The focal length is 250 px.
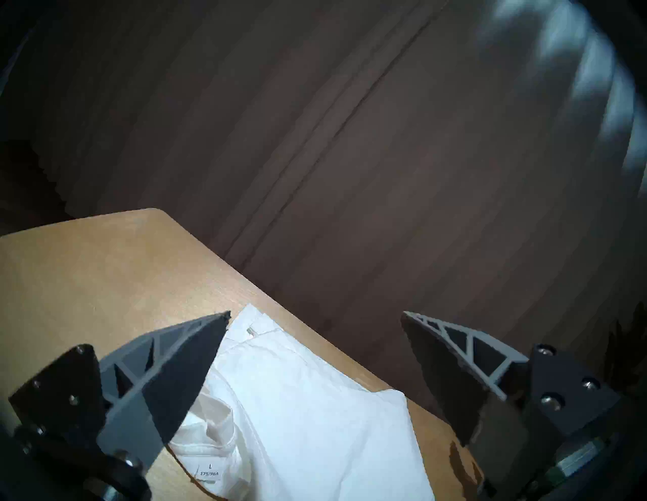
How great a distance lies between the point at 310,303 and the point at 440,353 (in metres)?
0.955

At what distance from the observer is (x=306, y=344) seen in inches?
16.17

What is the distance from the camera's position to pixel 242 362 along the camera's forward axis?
288 millimetres

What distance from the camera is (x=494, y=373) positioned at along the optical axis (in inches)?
2.44

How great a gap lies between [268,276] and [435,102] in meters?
0.904

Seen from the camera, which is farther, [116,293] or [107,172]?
[107,172]

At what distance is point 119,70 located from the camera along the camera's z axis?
0.881 metres

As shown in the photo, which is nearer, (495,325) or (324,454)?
(324,454)

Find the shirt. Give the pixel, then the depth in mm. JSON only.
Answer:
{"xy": [308, 420], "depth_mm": 281}

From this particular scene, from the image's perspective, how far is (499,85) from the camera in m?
0.742

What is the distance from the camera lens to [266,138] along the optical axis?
888mm

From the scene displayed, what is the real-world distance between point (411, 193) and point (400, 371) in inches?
29.63

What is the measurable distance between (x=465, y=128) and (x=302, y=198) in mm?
632

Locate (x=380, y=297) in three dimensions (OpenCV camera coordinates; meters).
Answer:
(0.241, 0.193, 0.961)

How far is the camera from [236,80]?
0.854 meters

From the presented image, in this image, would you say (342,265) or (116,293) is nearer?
(116,293)

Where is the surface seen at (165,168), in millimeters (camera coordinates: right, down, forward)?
(-644, -338, 959)

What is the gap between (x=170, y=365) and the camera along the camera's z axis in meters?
0.067
